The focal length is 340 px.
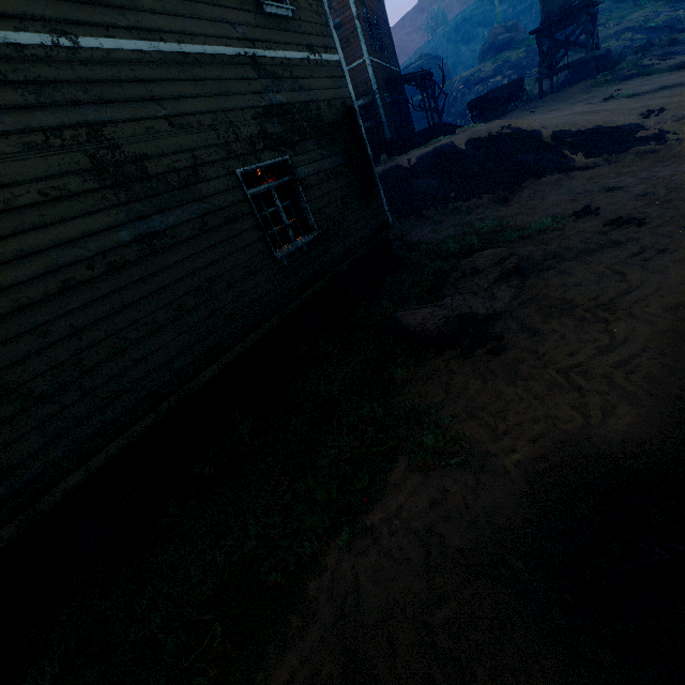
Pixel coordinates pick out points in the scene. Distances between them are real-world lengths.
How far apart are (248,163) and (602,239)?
6507mm

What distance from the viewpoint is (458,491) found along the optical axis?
2984mm

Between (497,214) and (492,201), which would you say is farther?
(492,201)

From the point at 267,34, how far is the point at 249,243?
3967mm

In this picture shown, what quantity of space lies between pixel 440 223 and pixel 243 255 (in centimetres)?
901

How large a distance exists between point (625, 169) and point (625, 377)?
31.7 ft

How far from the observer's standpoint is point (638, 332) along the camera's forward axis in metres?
3.90

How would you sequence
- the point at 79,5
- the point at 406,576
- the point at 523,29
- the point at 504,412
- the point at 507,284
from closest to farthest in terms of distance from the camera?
1. the point at 406,576
2. the point at 504,412
3. the point at 79,5
4. the point at 507,284
5. the point at 523,29

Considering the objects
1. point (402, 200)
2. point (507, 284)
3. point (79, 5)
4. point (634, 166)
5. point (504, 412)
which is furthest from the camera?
point (402, 200)

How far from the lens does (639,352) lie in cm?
364

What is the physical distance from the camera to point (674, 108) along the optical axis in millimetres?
10727

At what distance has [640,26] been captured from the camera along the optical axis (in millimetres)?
26062

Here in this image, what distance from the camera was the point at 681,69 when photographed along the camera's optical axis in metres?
16.3

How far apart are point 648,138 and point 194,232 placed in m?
13.1

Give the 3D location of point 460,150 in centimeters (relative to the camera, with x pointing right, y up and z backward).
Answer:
(472, 766, -1366)

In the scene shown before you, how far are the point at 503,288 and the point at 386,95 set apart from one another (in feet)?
64.0

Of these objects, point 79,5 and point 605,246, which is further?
point 605,246

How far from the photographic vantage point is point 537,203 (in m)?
9.96

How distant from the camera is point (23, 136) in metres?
3.49

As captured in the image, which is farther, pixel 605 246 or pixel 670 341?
pixel 605 246

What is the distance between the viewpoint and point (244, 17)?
5820mm

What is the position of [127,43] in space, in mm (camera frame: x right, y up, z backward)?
(-2700, 3763, -4309)

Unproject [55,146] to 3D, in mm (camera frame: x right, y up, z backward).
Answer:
(-3106, 2122, -3701)
